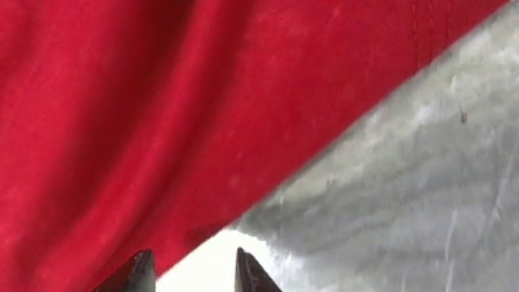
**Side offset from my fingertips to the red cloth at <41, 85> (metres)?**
left 0.048

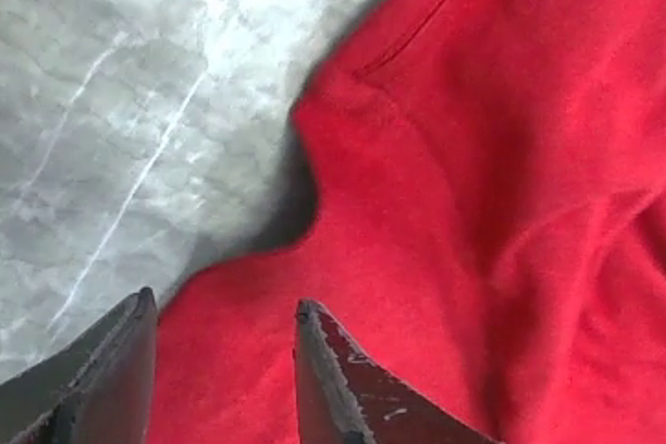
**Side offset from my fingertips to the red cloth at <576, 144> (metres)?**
right 0.087

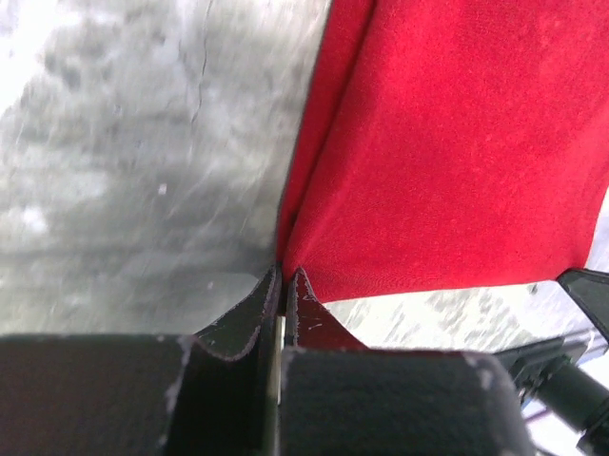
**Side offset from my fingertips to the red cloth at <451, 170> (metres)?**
right 0.076

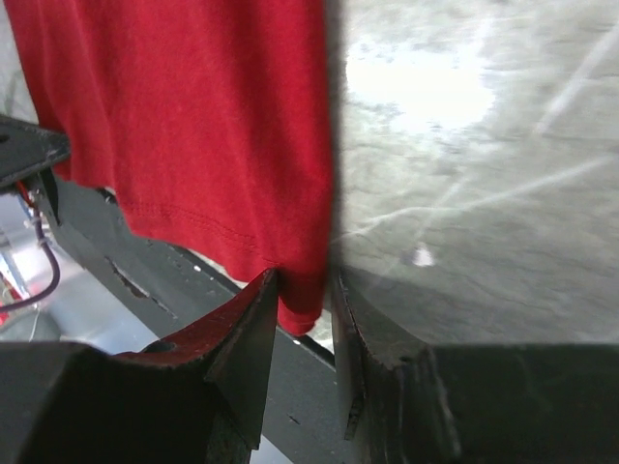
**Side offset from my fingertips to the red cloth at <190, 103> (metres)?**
left 0.049

